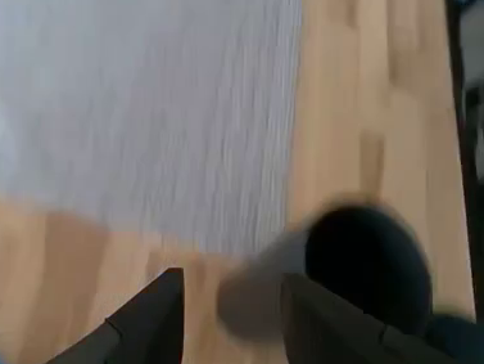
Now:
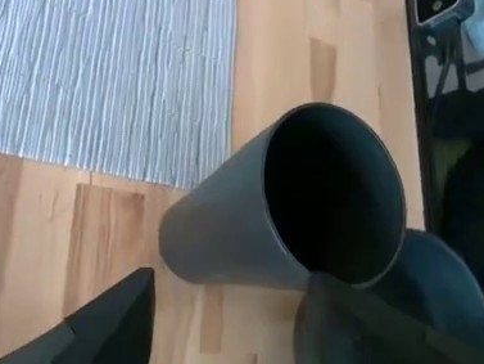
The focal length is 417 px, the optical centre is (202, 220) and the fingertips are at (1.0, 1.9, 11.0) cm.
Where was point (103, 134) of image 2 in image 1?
[175, 207]
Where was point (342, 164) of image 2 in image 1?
[377, 249]
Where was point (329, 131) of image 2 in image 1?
[365, 226]
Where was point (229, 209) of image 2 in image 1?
[278, 280]
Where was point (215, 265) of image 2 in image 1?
[262, 327]
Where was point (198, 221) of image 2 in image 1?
[252, 289]
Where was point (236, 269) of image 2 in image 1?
[278, 328]
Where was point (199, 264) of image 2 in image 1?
[250, 324]
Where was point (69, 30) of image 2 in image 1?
[155, 123]
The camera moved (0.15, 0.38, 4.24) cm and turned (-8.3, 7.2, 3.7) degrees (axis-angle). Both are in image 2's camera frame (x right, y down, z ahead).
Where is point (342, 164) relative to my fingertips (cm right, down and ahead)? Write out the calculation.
Match in image 1: (377, 249)
Lens distortion: small
Without the rotation = (377, 249) rotated by (8.3, -7.2, -3.7) degrees = (318, 179)
Parallax in x = 318 - 342 = -24 px
Pixels from centre = 318 - 202 = 116 px
Depth = (focal length * move right - pixels from centre * move ahead) / parallax = (417 * 0.15 - 116 * 4.24) / (-24) = (62.55 - 491.84) / (-24) = -429.29 / (-24) = 17.9 cm
Right of the camera = (x - centre x) * depth / focal length = (342 - 202) * 17.9 / 417 = 6.0 cm
Down from the camera = (y - centre y) * depth / focal length = (164 - 220) * 17.9 / 417 = -2.4 cm
From the fingertips = (right, down, depth) - fingertips = (6.0, -2.4, 17.9) - (1.0, 1.9, 11.0) = (5.0, -4.3, 6.9) cm
Between the fingers? no
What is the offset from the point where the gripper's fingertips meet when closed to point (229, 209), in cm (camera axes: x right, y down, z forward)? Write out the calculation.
Match in image 1: (278, 280)
Lens distortion: small
Without the rotation = (278, 280) rotated by (8.3, -7.2, -3.7) degrees = (226, 215)
Parallax in y = 215 - 209 = 6 px, too small to triangulate
Depth by eye ≈ 17.0 cm
Right of the camera = (x - centre x) * depth / focal length = (229 - 202) * 17.0 / 417 = 1.1 cm
Down from the camera = (y - centre y) * depth / focal length = (209 - 220) * 17.0 / 417 = -0.4 cm
From the fingertips = (right, down, depth) - fingertips = (1.1, -0.4, 17.0) - (1.0, 1.9, 11.0) = (0.1, -2.3, 6.0) cm
Between the fingers? no
